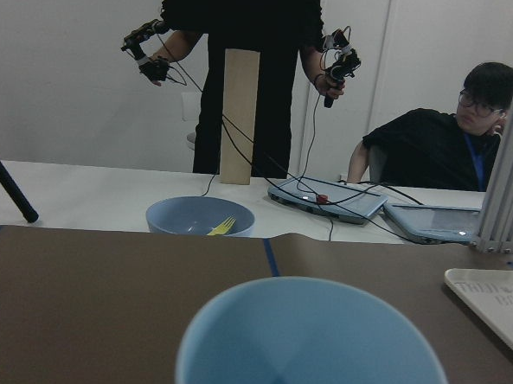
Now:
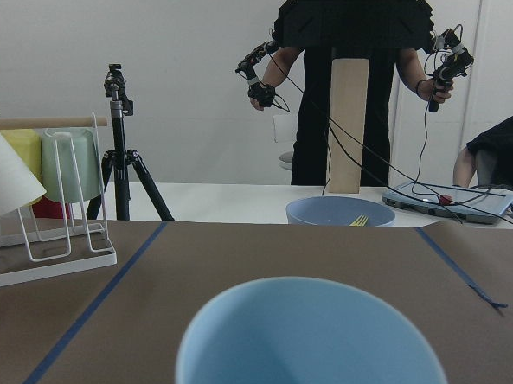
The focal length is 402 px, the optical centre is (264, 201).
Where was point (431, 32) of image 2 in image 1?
[321, 31]
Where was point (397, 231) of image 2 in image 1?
[244, 243]
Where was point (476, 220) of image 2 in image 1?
[347, 220]
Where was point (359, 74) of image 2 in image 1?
[249, 67]
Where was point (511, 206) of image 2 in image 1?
[383, 206]
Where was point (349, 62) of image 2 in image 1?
[239, 54]
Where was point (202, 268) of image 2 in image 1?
[15, 290]
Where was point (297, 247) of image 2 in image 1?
[133, 263]
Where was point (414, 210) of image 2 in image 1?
[295, 206]
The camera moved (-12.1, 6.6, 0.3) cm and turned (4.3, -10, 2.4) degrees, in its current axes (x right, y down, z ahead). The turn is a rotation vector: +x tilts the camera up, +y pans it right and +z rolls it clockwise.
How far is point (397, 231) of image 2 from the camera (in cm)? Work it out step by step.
Same point in image 1: (244, 243)
Lens distortion: small
Without the rotation = (244, 243) rotated by (-4.3, 10, -2.4) degrees = (317, 274)
Parallax in x = 317 - 397 = -80 px
Pixels from centre = 317 - 264 = 53 px
Depth = (focal length * move right - pixels from centre * move ahead) / parallax = (402 * (-12.1) - 53 * 0.3) / (-80) = (-4864.2 - 15.9) / (-80) = -4880.1 / (-80) = 61.0 cm
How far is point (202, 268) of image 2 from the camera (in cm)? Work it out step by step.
Same point in image 1: (15, 290)
Lens distortion: small
Without the rotation = (15, 290) rotated by (-4.3, 10, -2.4) degrees = (104, 322)
Parallax in x = 104 - 202 = -98 px
Pixels from centre = 104 - 264 = -160 px
Depth = (focal length * move right - pixels from centre * move ahead) / parallax = (402 * (-12.1) - (-160) * 0.3) / (-98) = (-4864.2 - (-48)) / (-98) = -4816.2 / (-98) = 49.1 cm
